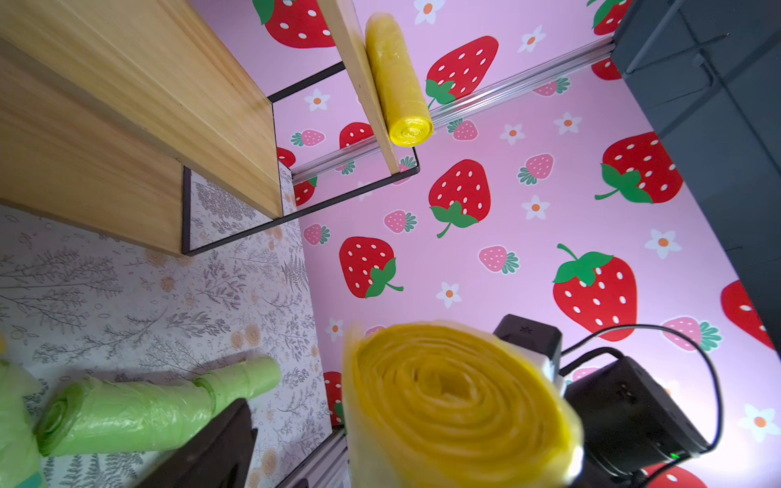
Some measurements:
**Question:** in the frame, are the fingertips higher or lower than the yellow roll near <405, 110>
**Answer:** Lower

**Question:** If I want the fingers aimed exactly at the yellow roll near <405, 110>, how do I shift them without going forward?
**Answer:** Right 2.5 cm / up 8.4 cm

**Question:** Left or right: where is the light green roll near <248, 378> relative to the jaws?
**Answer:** Left

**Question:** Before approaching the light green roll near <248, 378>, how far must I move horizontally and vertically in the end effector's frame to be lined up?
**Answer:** Left 19.5 cm / down 24.8 cm

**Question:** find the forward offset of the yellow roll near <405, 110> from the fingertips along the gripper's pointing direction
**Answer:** 25.4 cm

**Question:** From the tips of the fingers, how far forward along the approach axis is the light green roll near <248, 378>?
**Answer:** 21.9 cm

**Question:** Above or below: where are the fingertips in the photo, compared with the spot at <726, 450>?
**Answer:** Above

